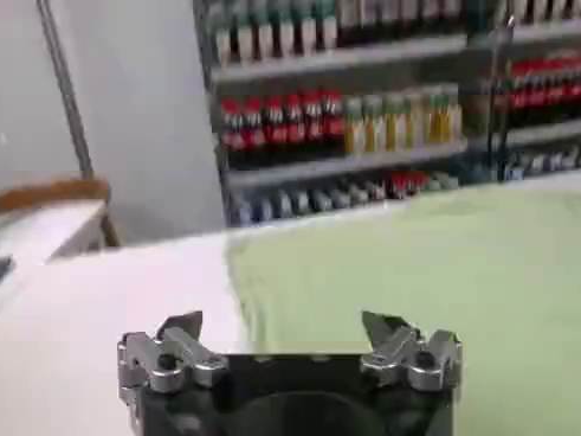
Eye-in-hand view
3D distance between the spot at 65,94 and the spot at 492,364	191.3 centimetres
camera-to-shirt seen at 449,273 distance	45.9 centimetres
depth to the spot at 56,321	43.6 centimetres
